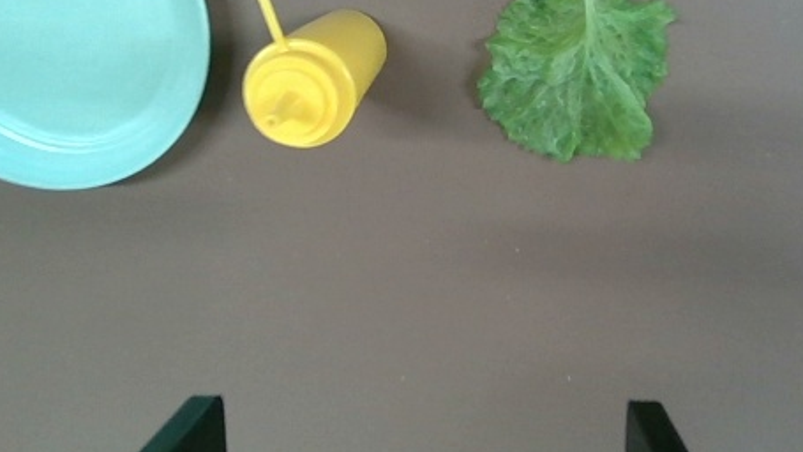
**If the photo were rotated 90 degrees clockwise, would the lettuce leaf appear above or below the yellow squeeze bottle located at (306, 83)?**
below

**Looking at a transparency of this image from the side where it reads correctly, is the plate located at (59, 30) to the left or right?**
left

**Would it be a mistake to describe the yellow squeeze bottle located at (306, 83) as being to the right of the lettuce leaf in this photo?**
yes

